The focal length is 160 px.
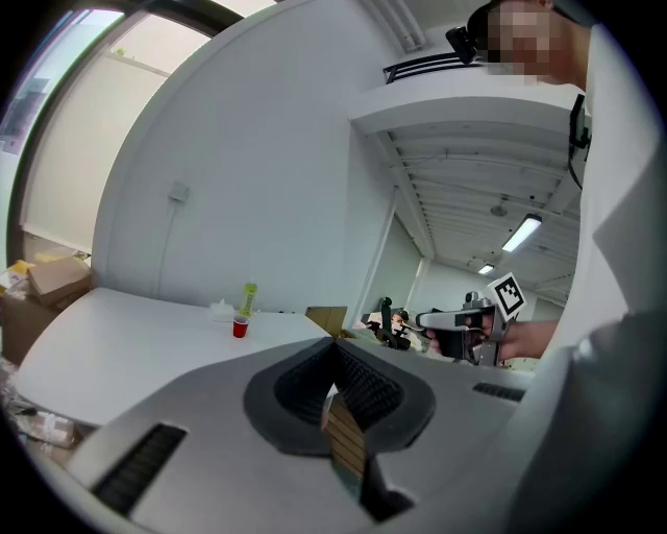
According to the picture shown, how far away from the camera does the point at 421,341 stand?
3.41 m

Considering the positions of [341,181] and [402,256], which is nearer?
[341,181]

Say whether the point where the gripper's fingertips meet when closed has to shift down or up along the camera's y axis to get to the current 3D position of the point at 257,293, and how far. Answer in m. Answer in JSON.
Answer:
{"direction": "down", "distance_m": 0.121}

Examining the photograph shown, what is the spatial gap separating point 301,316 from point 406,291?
430.1cm

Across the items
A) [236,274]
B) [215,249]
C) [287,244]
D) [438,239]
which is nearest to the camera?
[215,249]

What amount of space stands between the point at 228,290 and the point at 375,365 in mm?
943

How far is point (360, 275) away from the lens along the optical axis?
1831mm

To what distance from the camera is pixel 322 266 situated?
1.31 metres

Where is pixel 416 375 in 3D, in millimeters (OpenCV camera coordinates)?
(39, 52, 61)

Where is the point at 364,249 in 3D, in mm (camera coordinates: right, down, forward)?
(330, -183, 1760)

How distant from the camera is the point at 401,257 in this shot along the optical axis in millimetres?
3395

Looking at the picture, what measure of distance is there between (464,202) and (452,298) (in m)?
3.56

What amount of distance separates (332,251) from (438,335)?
1.17m

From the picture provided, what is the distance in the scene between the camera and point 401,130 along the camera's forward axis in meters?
1.30

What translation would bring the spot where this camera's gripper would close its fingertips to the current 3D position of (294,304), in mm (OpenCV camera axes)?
(-322, 241, 1063)

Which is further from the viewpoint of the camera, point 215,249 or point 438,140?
point 438,140

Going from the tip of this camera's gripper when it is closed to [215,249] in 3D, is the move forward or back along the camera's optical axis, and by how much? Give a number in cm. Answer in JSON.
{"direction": "forward", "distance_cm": 57.5}

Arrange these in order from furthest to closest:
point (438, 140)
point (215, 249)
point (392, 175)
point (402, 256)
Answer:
point (402, 256), point (392, 175), point (438, 140), point (215, 249)

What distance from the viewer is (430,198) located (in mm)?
2328

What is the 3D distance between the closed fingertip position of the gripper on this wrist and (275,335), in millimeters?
684

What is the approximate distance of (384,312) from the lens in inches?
113.56

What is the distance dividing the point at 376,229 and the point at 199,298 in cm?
182.1

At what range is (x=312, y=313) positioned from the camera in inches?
52.80

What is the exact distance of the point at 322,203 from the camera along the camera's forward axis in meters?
1.14

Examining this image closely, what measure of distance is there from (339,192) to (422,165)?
135.8cm

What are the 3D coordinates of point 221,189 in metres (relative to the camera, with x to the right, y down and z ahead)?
(-0.556, -0.376, 0.628)

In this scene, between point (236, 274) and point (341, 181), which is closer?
point (236, 274)
